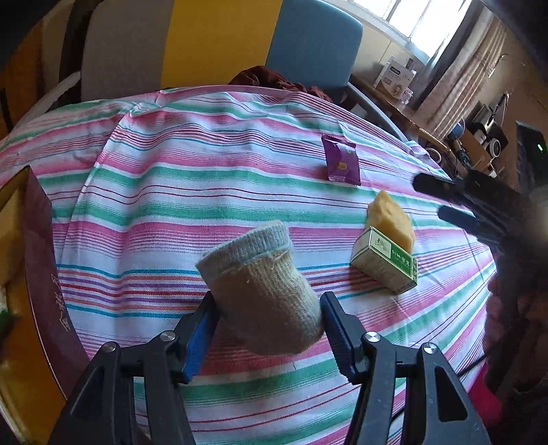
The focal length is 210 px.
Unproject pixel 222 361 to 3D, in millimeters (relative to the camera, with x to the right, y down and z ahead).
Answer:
(-30, 78, 115)

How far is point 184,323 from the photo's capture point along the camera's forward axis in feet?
0.267

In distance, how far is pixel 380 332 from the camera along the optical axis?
0.522ft

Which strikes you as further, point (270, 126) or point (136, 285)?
point (270, 126)

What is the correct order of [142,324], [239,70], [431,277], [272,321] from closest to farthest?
1. [272,321]
2. [142,324]
3. [431,277]
4. [239,70]

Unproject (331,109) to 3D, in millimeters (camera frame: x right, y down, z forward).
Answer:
(121, -253, 343)

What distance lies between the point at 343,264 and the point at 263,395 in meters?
0.131

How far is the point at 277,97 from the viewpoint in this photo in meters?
0.325

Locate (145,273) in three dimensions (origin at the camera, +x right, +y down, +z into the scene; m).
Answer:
(-0.087, 0.024, 0.127)

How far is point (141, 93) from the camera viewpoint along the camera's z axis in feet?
1.762

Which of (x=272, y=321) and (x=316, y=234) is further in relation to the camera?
(x=316, y=234)

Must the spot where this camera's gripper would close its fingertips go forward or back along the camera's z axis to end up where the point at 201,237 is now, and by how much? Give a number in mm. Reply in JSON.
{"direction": "forward", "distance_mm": 26}

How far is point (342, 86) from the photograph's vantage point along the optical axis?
2.254 feet

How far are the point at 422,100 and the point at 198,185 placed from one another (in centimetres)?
162.5

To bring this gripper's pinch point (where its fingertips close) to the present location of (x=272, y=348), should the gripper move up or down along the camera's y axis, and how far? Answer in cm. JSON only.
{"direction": "down", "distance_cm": 1.8}

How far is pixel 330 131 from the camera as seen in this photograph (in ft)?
1.003

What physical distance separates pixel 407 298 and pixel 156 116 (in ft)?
1.241

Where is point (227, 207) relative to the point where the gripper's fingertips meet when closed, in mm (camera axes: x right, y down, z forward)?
(-35, -62, 46)

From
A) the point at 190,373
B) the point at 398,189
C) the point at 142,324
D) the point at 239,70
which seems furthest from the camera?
the point at 239,70

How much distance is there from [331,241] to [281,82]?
1.537 feet

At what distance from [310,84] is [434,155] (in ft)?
2.226

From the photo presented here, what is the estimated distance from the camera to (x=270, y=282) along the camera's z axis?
91 millimetres

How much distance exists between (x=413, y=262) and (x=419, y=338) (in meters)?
0.086

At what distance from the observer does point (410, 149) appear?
0.474m

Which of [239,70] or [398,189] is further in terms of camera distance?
[239,70]

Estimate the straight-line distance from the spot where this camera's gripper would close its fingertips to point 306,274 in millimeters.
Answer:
48

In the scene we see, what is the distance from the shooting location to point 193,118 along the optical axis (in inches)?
8.76
